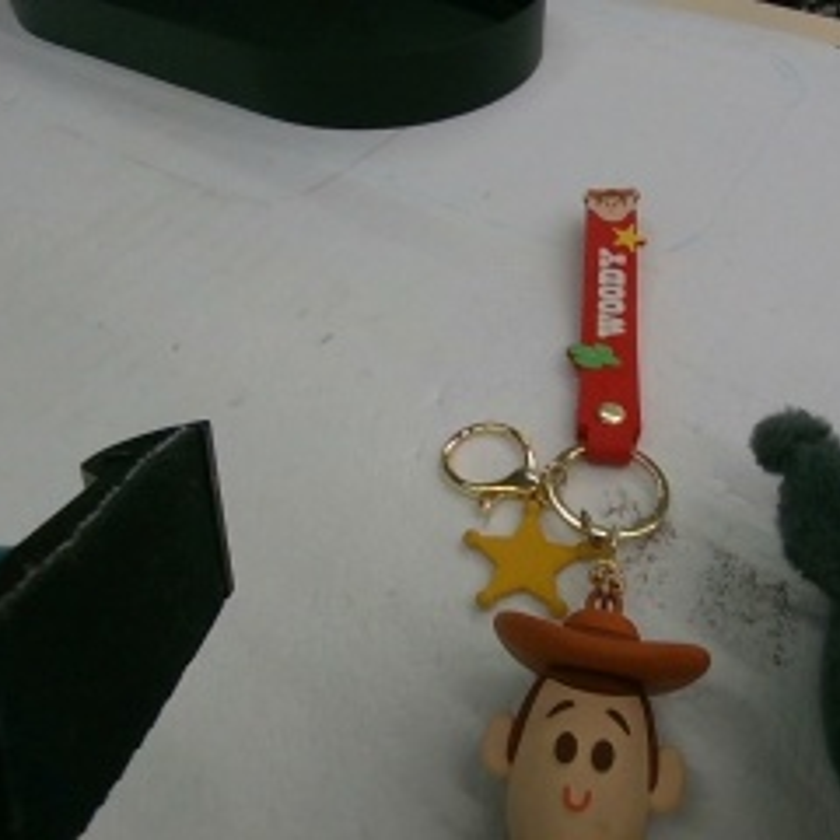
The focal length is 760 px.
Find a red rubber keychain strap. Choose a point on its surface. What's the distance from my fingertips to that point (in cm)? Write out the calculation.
Where the fingertips would meet: pixel (563, 463), depth ≈ 11.2 cm
Red rubber keychain strap: pixel (603, 358), depth ≈ 21.1 cm
Ahead = object depth − fingertip depth = 21.1 − 11.2 = 9.9 cm
Right of the fingertips ≈ 1.9 cm
Down from the fingertips ≈ -2.3 cm
Distance = √(ahead² + right² + down²) = √(9.9² + 1.9² + (-2.3)²) = 10.3 cm
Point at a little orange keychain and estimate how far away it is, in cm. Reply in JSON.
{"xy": [579, 757], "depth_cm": 12.3}
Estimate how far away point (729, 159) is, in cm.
29.1
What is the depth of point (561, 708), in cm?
12.9
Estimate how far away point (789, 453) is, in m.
0.16
